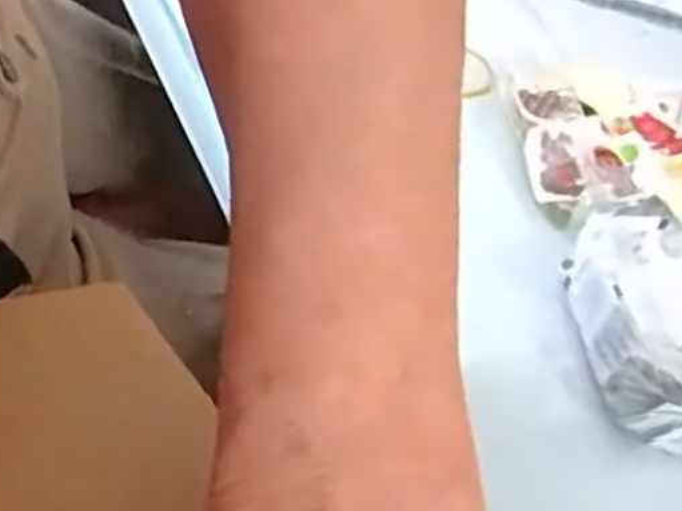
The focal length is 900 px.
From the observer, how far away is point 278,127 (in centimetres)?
18.5

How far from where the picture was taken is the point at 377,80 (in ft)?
0.615

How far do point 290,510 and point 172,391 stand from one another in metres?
0.113

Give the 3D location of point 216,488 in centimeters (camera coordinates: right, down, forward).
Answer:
(-2.4, 4.5, 17.0)

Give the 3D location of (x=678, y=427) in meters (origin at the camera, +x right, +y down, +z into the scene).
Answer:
(0.102, 0.058, 0.337)

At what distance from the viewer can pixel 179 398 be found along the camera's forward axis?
265mm

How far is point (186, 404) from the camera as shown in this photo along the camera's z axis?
26.3 cm

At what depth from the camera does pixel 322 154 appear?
0.593 ft

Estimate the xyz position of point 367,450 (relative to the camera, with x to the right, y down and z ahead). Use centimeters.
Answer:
(0.3, 3.5, 16.8)

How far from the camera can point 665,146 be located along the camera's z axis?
18.22 inches

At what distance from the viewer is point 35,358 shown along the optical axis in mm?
280

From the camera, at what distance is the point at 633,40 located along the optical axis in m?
0.566

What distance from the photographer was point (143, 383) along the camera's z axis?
272 mm
